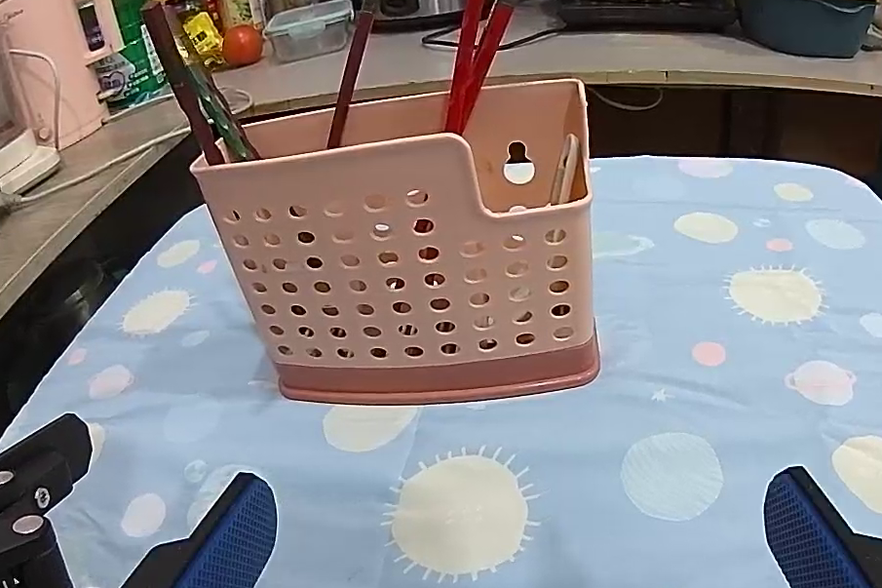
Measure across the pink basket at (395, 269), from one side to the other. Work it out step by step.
Real span ≈ 15.8 cm
Opposite edges: (384, 100), (420, 402)
Span in the image = sqrt((420 - 384)^2 + (402 - 100)^2) = 304 px
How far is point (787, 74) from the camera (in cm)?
66.3
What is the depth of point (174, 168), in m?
0.69
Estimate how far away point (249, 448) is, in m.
0.30
